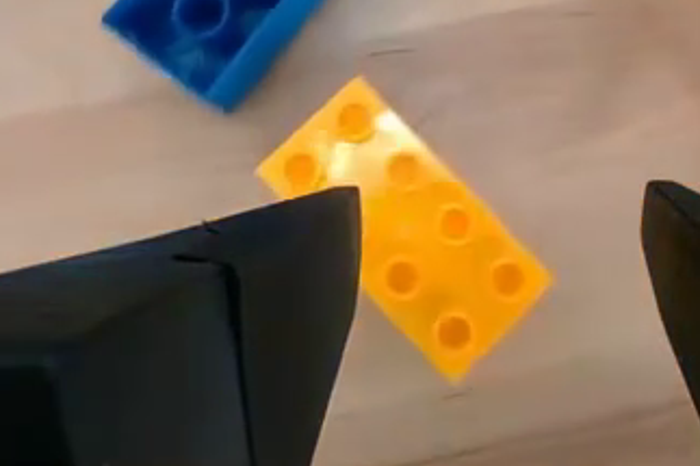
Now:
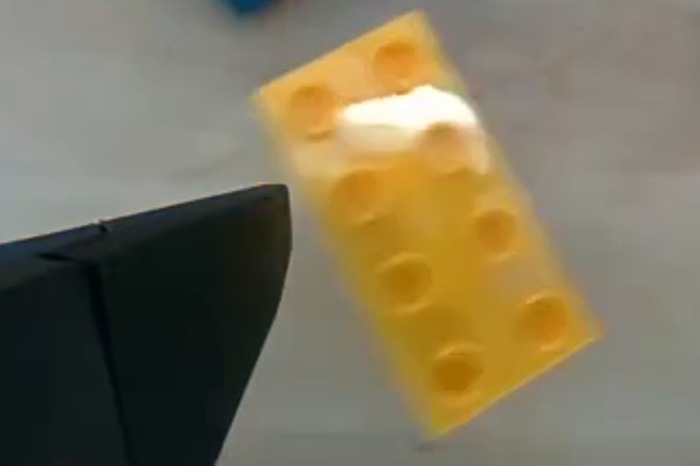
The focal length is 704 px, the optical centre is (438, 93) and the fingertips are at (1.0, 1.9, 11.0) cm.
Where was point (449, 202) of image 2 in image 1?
[417, 212]
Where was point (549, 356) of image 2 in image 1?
[520, 304]
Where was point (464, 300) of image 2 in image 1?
[445, 279]
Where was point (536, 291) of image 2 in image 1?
[495, 261]
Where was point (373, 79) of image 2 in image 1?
[341, 137]
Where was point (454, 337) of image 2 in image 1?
[445, 307]
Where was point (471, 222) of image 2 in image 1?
[436, 222]
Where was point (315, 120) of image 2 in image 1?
[307, 178]
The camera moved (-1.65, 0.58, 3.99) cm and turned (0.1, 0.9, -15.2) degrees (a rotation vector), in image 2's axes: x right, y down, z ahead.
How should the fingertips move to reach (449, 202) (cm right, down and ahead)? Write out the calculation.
In image 1: (417, 212)
Lens distortion: small
Without the rotation = (417, 212) rotated by (-0.1, -0.9, 15.2) degrees = (375, 202)
Disparity in x = 375 - 449 = -74 px
Pixels from centre = 375 - 438 = -63 px
Depth = (focal length × move right - pixels from centre × move ahead) / disparity = (704 × (-1.65) - (-63) × 3.99) / (-74) = (-1161.6 - (-251.37)) / (-74) = -910.23 / (-74) = 12.3 cm
Right of the camera = (x - centre x) × depth / focal length = (449 - 438) × 12.3 / 704 = 0.2 cm
Down from the camera = (y - centre y) × depth / focal length = (202 - 93) × 12.3 / 704 = 1.9 cm
From the fingertips = (right, down, depth) - fingertips = (0.2, 1.9, 12.3) - (1.0, 1.9, 11.0) = (-0.8, 0.0, 1.3) cm
Is that point where the fingertips would close? maybe
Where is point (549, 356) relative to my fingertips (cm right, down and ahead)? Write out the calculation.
In image 1: (520, 304)
Lens distortion: small
Without the rotation = (520, 304) rotated by (-0.1, -0.9, 15.2) degrees = (451, 318)
Disparity in x = 451 - 549 = -98 px
Pixels from centre = 451 - 438 = 13 px
Depth = (focal length × move right - pixels from centre × move ahead) / disparity = (704 × (-1.65) - 13 × 3.99) / (-98) = (-1161.6 - 51.87) / (-98) = -1213.47 / (-98) = 12.4 cm
Right of the camera = (x - centre x) × depth / focal length = (549 - 438) × 12.4 / 704 = 2.0 cm
Down from the camera = (y - centre y) × depth / focal length = (356 - 93) × 12.4 / 704 = 4.6 cm
From the fingertips = (right, down, depth) - fingertips = (2.0, 4.6, 12.4) - (1.0, 1.9, 11.0) = (1.0, 2.7, 1.4) cm
Is that point where the fingertips would close? no
